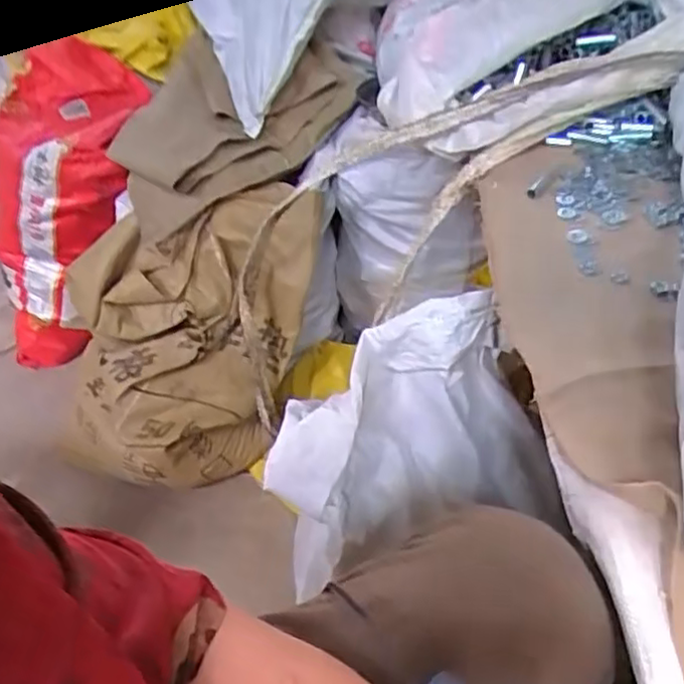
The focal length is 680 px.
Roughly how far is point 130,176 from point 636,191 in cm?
60.1

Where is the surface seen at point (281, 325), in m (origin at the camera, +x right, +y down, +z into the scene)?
(-0.083, -0.023, 0.933)

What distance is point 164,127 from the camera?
954 mm

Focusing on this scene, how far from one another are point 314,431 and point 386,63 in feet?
1.417

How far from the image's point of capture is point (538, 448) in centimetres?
70.2

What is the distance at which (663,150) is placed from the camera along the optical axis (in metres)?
0.689

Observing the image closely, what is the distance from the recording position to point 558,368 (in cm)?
48.2

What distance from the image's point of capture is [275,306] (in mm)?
917

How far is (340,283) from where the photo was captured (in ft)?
3.498

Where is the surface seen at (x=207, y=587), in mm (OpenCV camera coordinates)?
(-69, 125, 349)

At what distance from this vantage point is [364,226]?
95.2cm

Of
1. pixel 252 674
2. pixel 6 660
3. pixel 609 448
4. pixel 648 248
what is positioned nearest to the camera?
pixel 6 660

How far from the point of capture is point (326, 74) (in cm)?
92.8

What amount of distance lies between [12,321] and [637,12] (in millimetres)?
1052

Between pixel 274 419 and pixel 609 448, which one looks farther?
pixel 274 419

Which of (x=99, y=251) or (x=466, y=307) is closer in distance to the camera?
(x=466, y=307)

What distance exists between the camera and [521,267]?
24.77 inches

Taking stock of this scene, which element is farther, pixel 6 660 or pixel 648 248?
pixel 648 248

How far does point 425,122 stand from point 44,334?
2.445 ft

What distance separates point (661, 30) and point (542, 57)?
126 mm

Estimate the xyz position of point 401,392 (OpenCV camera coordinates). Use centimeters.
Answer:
(6.5, 5.5, 74.1)

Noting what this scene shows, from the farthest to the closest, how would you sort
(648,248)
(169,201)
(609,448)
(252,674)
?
(169,201), (648,248), (609,448), (252,674)

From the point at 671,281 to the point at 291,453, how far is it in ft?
1.253
